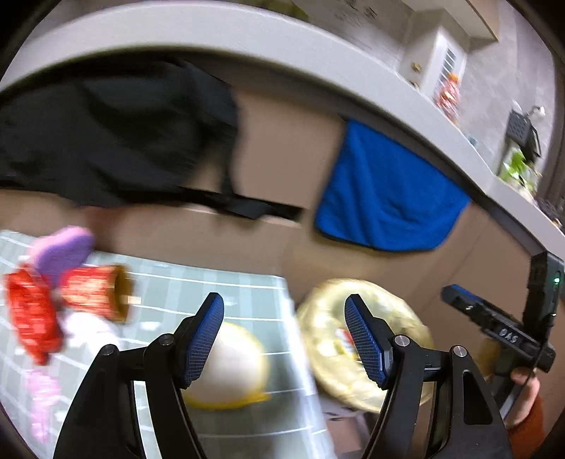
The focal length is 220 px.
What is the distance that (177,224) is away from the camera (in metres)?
0.260

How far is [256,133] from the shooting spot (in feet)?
0.705

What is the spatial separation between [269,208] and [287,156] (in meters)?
0.072

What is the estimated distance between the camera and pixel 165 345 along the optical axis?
65 millimetres

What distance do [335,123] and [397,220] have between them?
196mm

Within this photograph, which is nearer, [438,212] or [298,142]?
[298,142]

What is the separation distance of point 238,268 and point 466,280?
1.665 feet

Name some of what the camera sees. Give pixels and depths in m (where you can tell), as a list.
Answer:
- red wrapper (32, 318)
- pink wrapper (42, 399)
- grey ledge (247, 39)
- bin (325, 318): 0.290 m
- red paper cup (95, 293)
- blue towel (385, 194): 0.286 m

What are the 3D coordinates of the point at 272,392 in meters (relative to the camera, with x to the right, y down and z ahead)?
(-0.012, 0.169, 0.194)

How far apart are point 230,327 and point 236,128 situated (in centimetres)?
21.5

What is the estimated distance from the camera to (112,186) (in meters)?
0.195

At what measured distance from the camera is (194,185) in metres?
0.234

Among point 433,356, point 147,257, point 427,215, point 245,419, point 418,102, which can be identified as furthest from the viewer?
point 427,215

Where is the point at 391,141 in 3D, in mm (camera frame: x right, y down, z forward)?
(142, -128, 240)

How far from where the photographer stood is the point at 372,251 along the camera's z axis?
1.204ft

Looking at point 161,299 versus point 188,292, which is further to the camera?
point 188,292

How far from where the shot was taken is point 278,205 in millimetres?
284

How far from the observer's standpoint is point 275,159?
23.8 cm
